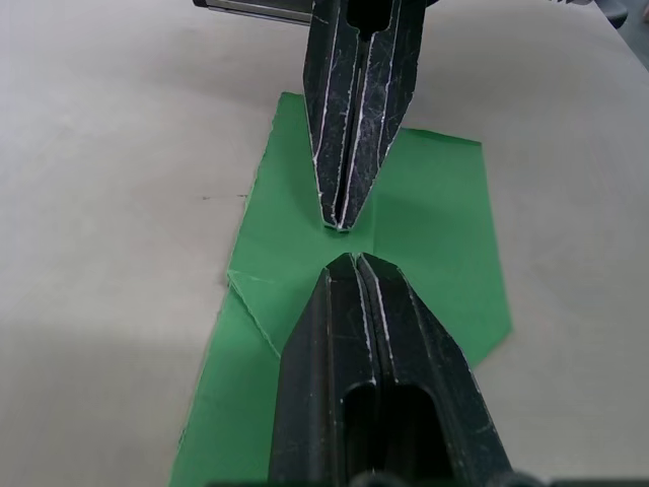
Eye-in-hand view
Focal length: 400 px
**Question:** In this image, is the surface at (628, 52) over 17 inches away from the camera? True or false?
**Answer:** False.

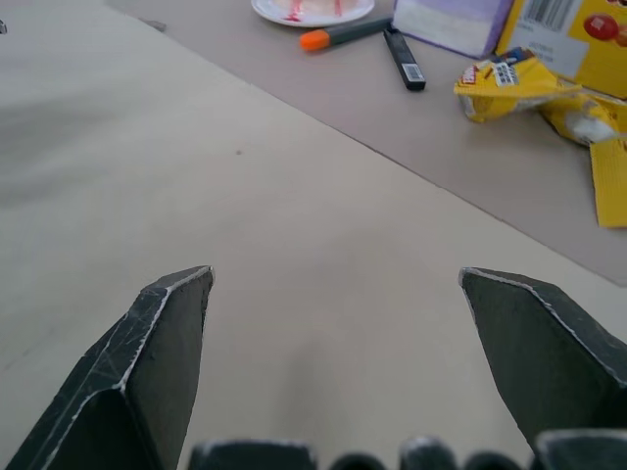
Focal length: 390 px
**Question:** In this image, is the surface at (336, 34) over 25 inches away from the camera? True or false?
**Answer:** False.

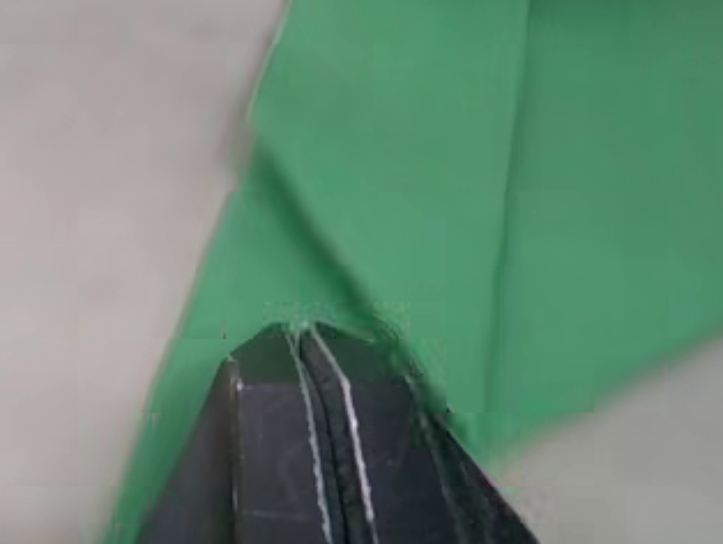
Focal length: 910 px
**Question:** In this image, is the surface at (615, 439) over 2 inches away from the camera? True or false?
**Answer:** True.

